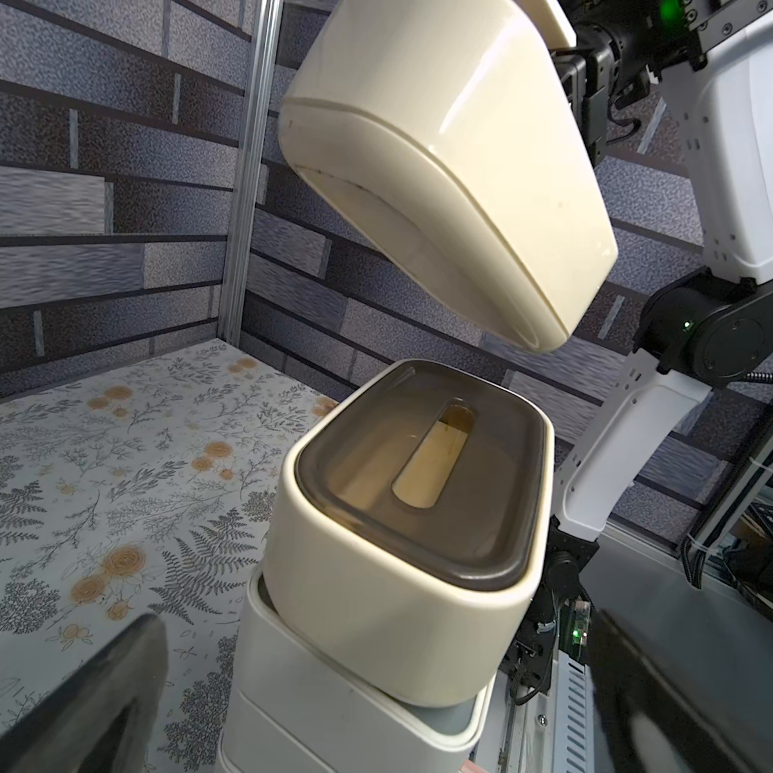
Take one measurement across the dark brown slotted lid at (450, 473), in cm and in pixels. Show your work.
Physical span ≈ 10.7 cm
Endpoints: (336, 416), (539, 517)
Span in pixels = √((539 − 336)² + (517 − 416)²) = 227 px
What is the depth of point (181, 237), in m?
0.854
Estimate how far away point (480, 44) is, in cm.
14.6
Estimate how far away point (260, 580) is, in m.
0.212
